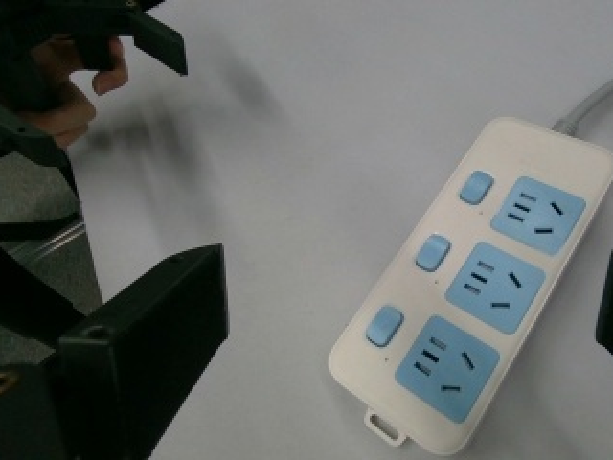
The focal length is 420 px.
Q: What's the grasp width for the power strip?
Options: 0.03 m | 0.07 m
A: 0.07 m
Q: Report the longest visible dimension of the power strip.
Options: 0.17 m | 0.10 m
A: 0.17 m
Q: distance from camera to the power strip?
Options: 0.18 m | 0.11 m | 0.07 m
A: 0.18 m
